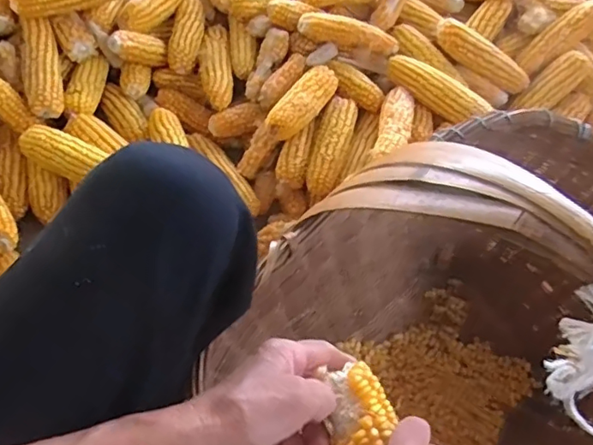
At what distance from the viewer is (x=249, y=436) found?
31.6 cm

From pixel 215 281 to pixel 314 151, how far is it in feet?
1.542

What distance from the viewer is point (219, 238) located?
335 mm

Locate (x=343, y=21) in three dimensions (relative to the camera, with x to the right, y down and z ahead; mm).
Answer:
(70, -302, 837)

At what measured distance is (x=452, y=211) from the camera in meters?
0.384

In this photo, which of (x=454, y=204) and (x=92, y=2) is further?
(x=92, y=2)

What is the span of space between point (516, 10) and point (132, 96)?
628mm

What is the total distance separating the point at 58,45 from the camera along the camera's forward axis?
0.821m

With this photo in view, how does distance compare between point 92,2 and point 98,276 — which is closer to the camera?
point 98,276

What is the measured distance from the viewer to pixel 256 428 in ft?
1.042

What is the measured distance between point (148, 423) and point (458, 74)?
74.8 cm

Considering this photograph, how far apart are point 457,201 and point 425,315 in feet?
1.259

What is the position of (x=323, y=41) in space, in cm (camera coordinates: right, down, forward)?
(4.1, -27.8, 85.3)

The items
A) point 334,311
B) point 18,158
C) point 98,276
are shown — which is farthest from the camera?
point 18,158

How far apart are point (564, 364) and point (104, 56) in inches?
30.48

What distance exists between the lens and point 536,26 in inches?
35.04

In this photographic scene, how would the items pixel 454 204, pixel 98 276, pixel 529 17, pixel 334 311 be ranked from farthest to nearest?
pixel 529 17 > pixel 334 311 > pixel 454 204 > pixel 98 276

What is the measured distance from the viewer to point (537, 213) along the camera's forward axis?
0.354 m

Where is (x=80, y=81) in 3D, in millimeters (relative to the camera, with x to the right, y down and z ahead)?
(-322, -211, 832)

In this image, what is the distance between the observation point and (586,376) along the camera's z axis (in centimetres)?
35.9

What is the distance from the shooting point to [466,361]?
0.728m

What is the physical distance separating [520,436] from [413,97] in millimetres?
487

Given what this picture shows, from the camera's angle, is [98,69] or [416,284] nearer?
[416,284]
